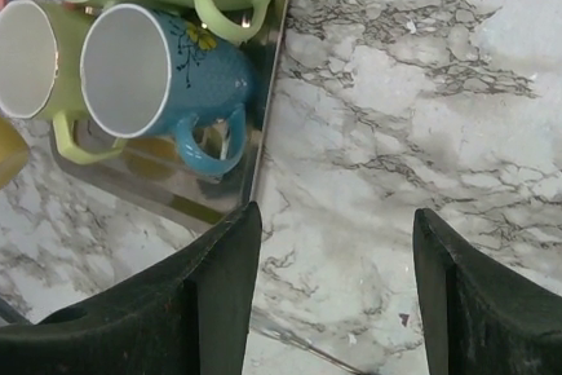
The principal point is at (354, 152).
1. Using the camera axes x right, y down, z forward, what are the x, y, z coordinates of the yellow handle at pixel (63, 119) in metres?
[-0.201, -0.023, 0.348]
